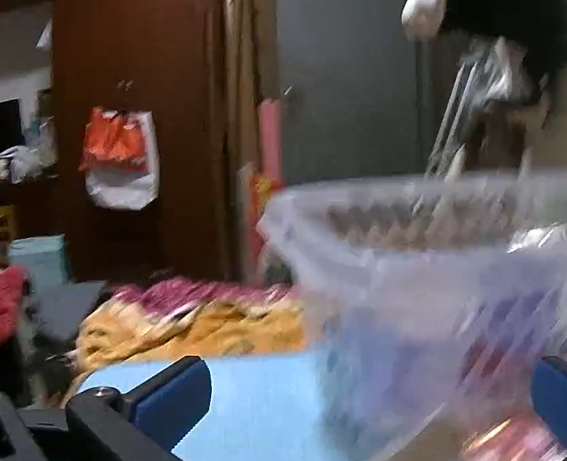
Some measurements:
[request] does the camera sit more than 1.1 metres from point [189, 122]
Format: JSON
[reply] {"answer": true}
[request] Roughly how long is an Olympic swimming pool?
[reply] About 50 metres
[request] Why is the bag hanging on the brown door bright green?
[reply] It isn't green; it's orange-red and white.
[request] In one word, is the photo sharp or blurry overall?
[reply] Blurry
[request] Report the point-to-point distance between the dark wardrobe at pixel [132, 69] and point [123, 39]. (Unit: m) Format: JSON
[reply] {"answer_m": 0.15}
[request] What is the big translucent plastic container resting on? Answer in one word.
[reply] Table
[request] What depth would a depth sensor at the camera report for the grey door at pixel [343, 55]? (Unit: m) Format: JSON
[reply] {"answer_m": 2.59}
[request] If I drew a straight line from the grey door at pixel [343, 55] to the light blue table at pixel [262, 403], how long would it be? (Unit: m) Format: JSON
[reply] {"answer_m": 2.51}
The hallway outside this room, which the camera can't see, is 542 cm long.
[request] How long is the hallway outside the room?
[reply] The hallway is 542 cm long.
